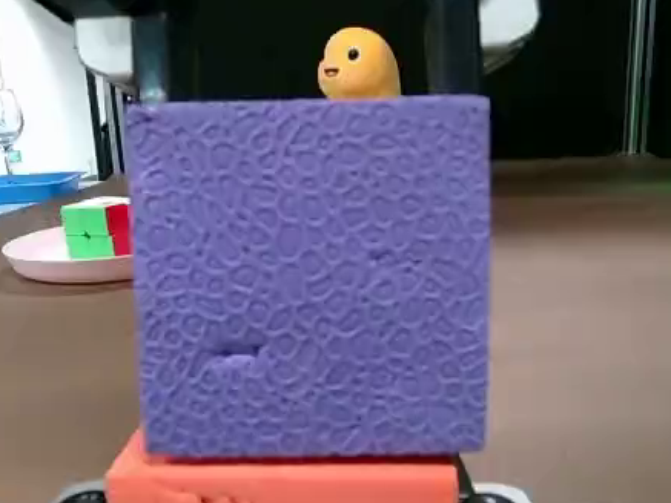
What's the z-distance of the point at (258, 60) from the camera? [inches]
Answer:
50.6 in
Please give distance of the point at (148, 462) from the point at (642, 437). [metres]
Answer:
0.191 m
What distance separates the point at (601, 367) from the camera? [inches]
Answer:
11.0 in
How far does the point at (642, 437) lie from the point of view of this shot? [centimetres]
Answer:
21.9 cm
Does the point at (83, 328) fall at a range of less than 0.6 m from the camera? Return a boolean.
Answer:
true
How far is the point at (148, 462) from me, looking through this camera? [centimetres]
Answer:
10.0 cm
